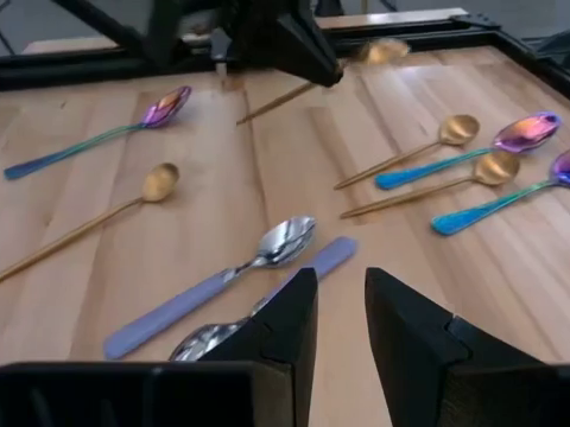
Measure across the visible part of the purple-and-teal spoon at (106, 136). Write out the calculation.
True size ≈ 19.3 cm
Edge pixels: (13, 180), (186, 99)
Apparent size = √((186 - 13)² + (180 - 99)²) = 191 px
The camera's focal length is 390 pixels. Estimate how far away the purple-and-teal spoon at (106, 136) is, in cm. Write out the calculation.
Depth = focal length · true size / apparent size = 390 · 19.3 / 191 = 39.4 cm
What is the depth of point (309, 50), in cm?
26.5
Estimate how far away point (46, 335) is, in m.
0.254
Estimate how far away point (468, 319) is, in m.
0.259
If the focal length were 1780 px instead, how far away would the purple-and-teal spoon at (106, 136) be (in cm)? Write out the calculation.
Depth = focal length · true size / apparent size = 1780 · 19.3 / 191 = 179.9 cm
